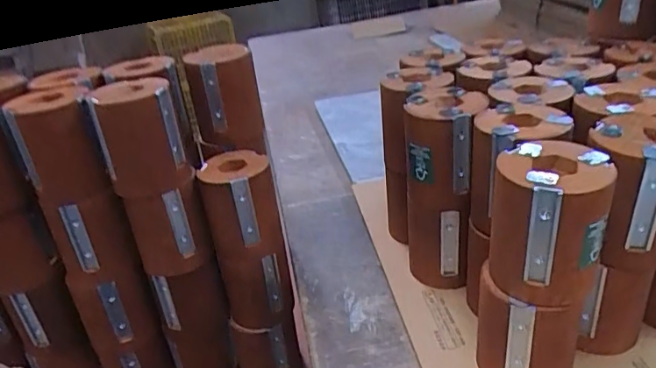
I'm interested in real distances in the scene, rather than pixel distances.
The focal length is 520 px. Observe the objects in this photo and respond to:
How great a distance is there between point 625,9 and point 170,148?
1.891ft

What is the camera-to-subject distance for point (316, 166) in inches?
35.66

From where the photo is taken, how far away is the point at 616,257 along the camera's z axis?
0.422m

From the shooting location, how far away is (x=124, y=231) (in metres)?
0.552

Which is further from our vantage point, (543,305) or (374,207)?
(374,207)

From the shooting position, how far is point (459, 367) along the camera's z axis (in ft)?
1.577

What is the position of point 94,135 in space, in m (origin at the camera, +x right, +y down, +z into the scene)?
(-0.226, -0.047, 0.506)

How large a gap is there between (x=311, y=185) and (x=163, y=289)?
0.346 metres

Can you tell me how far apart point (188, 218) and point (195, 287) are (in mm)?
81

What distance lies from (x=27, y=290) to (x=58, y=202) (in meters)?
0.127

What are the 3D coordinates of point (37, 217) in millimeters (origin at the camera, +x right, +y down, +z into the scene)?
(-312, 36, 561)

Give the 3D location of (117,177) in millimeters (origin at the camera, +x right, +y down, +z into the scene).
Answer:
(-210, -7, 523)

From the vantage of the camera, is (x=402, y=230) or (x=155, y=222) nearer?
(x=155, y=222)

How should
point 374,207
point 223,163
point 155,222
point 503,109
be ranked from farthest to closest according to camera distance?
point 374,207 → point 223,163 → point 155,222 → point 503,109

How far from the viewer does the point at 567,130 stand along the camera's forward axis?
1.437ft

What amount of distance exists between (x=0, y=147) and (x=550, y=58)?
0.619 m

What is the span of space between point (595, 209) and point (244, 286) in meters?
0.387

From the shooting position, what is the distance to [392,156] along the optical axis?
1.880 ft

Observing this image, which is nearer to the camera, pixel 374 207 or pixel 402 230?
pixel 402 230

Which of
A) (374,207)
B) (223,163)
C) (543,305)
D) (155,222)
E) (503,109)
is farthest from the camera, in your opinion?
(374,207)

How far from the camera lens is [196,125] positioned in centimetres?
62.4

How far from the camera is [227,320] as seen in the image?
63.1 cm

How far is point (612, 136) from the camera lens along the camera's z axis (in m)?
0.421
